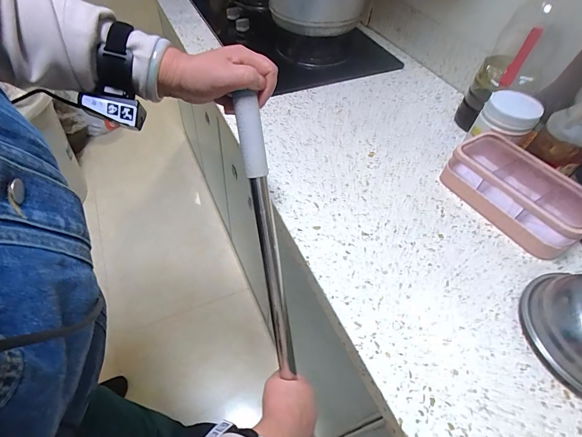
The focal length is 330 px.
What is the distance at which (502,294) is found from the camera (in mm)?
509

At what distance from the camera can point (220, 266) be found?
1441mm

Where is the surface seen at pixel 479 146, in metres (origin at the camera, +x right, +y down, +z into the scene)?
(0.338, -0.130, 0.622)

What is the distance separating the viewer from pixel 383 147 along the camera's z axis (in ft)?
2.28

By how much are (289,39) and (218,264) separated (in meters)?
0.95

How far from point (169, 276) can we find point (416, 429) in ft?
4.03

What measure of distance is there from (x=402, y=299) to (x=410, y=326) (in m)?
0.04

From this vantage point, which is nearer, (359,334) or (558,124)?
(359,334)

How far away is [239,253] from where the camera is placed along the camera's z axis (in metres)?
1.45

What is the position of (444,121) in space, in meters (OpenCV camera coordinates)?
(0.340, -0.218, 0.766)

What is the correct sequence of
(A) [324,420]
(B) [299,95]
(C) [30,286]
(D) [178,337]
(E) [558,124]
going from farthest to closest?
(D) [178,337]
(A) [324,420]
(B) [299,95]
(E) [558,124]
(C) [30,286]

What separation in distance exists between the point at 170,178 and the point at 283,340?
1.43 metres

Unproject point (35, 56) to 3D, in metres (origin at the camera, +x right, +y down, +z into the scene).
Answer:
(-0.261, -0.165, 0.320)

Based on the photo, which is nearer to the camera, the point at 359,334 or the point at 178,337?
the point at 359,334

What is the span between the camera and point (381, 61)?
2.905ft

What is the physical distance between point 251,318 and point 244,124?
1.03m

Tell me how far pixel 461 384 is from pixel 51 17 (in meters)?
0.62

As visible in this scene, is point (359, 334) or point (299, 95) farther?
point (299, 95)

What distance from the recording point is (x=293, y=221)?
56.3 centimetres

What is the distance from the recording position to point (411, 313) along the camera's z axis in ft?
1.57

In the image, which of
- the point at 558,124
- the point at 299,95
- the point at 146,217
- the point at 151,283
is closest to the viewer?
the point at 558,124

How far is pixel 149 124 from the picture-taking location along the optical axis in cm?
183.7

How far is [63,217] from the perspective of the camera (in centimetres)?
23.9
